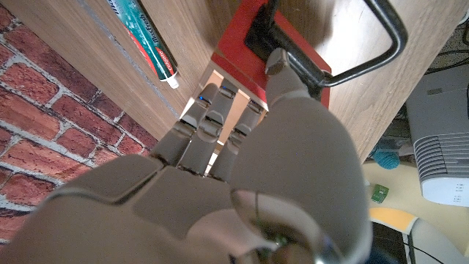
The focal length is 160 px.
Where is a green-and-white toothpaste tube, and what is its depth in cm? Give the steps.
Pixel: (144, 35)
Edge pixels: (138, 46), (158, 33)
Size in the image = √((158 - 138)² + (46 - 33)²) = 24 px
Actual size ≈ 3.7 cm
Distance from the camera = focal length × actual size / size in the image = 160 × 3.7 / 24 = 24.7 cm
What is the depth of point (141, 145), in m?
0.652
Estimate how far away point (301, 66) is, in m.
0.133
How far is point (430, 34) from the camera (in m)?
0.153
